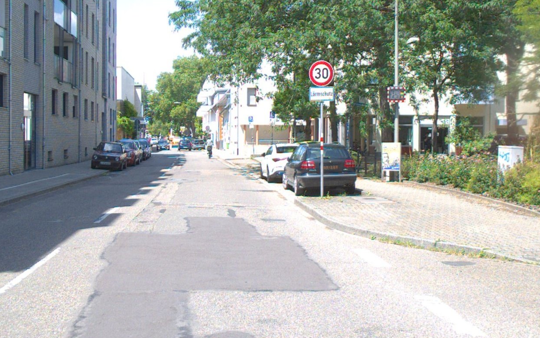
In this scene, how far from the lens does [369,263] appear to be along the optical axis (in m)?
9.04

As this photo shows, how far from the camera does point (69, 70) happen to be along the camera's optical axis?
38.6m

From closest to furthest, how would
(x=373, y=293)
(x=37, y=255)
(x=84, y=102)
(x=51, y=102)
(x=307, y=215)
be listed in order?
(x=373, y=293), (x=37, y=255), (x=307, y=215), (x=51, y=102), (x=84, y=102)

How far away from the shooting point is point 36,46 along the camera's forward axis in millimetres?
31804

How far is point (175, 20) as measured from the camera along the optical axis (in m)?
35.7

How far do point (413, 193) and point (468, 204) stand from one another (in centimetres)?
270

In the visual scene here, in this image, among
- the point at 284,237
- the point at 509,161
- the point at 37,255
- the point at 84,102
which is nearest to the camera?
the point at 37,255

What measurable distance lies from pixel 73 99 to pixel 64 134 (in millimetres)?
3160

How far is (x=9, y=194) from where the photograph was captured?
19412 mm

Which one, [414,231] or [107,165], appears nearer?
[414,231]

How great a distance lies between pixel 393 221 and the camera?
13.1 metres

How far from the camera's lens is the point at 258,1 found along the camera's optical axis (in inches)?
1171

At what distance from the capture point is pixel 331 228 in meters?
13.0

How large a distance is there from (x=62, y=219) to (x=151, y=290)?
6.95 meters

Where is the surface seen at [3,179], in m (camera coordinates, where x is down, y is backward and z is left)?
(0.37, -24.48, 9.48)

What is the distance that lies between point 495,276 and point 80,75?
36.4 meters

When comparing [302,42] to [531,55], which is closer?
[531,55]

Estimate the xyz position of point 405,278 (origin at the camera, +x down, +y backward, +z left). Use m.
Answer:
(1.18, -8.06, -1.53)

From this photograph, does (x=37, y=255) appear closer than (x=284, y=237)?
Yes

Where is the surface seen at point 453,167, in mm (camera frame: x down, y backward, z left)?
(-44, -20815, -5362)

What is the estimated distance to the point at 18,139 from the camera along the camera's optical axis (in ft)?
92.7

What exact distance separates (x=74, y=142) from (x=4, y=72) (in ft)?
45.7

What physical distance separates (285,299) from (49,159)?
29.1 meters
